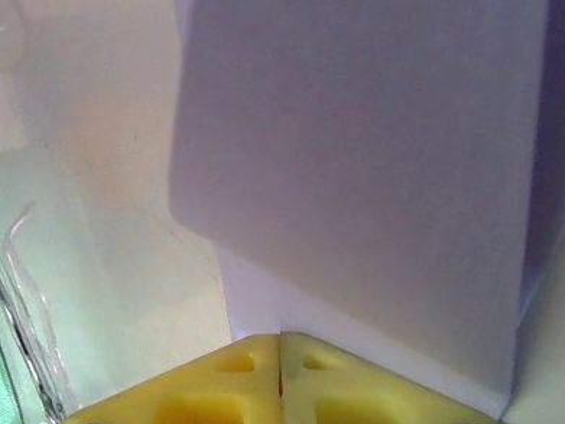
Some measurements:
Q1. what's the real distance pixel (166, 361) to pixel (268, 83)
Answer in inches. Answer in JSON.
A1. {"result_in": 3.7}

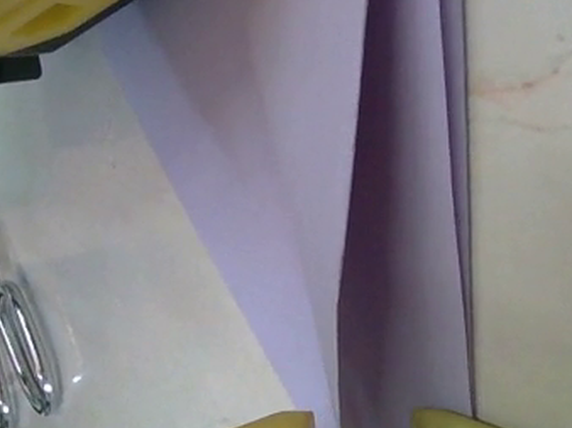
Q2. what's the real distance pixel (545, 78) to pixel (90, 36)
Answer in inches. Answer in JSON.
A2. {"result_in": 4.5}

